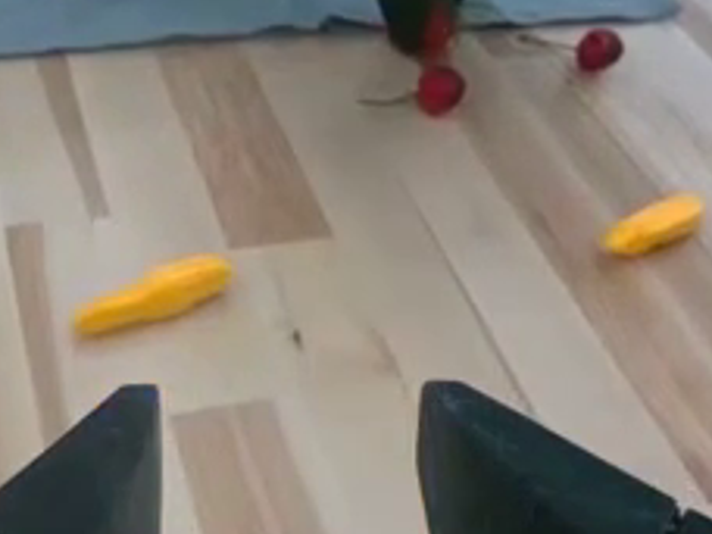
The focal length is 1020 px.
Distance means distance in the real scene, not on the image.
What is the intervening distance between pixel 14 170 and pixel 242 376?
0.138m

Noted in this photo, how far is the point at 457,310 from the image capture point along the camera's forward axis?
0.413 metres

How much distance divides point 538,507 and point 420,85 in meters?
0.433

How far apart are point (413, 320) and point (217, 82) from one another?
162 millimetres

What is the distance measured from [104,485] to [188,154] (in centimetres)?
37.5

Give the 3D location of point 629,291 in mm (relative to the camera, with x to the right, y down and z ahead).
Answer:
(111, 10, 442)

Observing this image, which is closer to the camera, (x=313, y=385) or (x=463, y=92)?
(x=313, y=385)

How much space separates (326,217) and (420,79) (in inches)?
4.15

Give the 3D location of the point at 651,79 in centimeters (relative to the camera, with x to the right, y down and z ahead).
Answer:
(15.3, -10.0, 56.3)

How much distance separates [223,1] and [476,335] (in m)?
0.237

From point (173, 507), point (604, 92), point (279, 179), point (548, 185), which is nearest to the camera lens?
point (173, 507)

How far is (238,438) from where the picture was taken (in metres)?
0.346

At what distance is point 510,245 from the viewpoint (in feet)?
1.465

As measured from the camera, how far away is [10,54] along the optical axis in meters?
0.463

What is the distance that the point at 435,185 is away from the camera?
1.518 feet

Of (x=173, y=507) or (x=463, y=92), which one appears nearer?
(x=173, y=507)

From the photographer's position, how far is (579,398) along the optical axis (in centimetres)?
39.4

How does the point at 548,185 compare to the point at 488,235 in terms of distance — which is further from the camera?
the point at 548,185

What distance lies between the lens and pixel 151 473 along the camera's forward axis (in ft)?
0.289

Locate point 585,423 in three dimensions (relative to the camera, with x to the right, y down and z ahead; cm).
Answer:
(8.1, 5.7, 38.7)

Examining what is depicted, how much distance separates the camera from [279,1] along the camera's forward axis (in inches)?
21.15

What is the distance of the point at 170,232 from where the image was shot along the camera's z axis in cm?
40.6

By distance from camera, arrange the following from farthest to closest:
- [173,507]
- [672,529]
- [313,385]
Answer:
[313,385]
[173,507]
[672,529]
